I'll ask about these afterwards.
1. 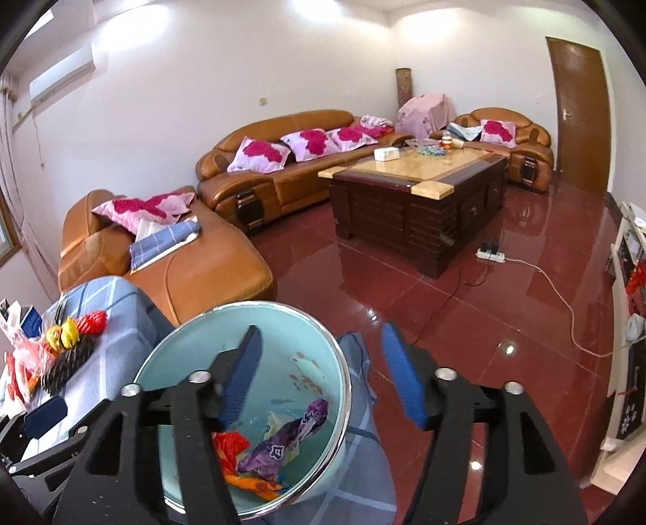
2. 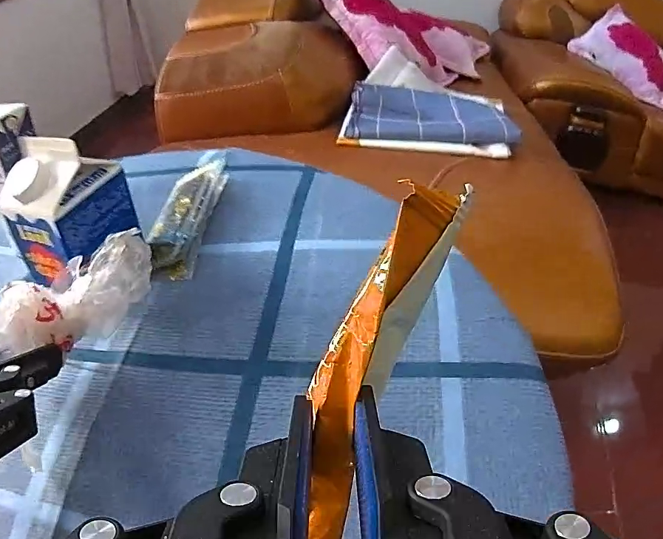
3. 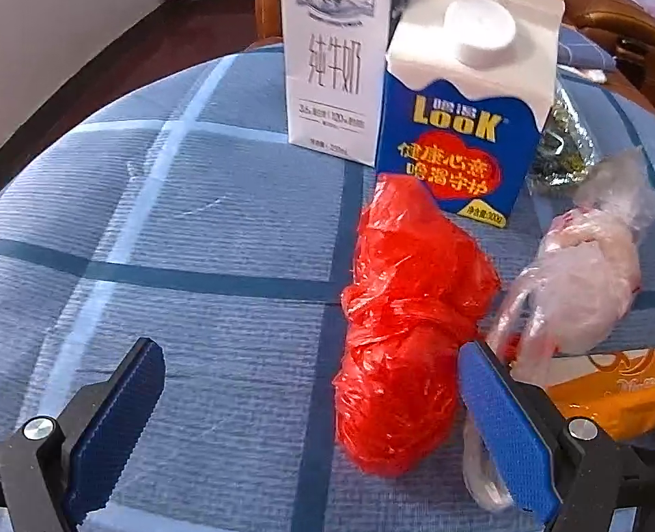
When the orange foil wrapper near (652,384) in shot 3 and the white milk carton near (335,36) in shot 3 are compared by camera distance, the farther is the white milk carton.
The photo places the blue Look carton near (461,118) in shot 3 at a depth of 0.5 feet.
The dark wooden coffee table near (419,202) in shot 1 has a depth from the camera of 3.2 feet.
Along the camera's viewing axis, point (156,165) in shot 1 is 6.3 feet out.
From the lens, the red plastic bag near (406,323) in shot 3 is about 0.4 feet away.
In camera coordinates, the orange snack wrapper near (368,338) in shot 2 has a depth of 0.4 feet.
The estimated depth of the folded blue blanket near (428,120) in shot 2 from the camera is 3.1 feet.
